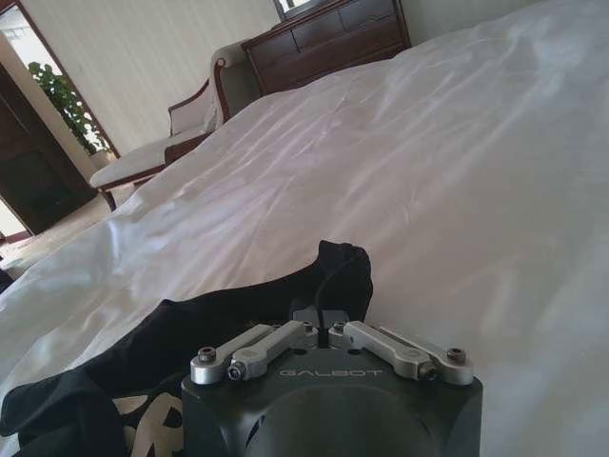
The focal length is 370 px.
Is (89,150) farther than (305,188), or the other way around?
(89,150)

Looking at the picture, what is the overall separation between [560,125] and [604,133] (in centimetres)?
4.7

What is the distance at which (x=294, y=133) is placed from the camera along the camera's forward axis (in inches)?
30.88

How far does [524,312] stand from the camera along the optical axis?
23.3 centimetres

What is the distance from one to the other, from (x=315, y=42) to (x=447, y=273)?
268.1 centimetres

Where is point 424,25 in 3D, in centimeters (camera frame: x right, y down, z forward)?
(94.4, -155.0, 277.3)

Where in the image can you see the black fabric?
(333,271)

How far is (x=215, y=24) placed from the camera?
122.89 inches

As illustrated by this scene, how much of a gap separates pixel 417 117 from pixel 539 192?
30.6 centimetres

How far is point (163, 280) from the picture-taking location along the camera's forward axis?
489 mm

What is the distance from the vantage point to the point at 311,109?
925 mm

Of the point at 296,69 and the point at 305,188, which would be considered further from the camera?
the point at 296,69

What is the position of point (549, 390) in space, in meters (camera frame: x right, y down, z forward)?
(0.129, 0.082, 0.190)

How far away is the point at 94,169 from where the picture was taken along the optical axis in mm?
4744

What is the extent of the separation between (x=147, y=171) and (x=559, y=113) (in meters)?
3.256

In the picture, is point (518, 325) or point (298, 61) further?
point (298, 61)

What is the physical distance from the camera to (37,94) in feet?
13.748

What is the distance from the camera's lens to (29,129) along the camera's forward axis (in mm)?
3983
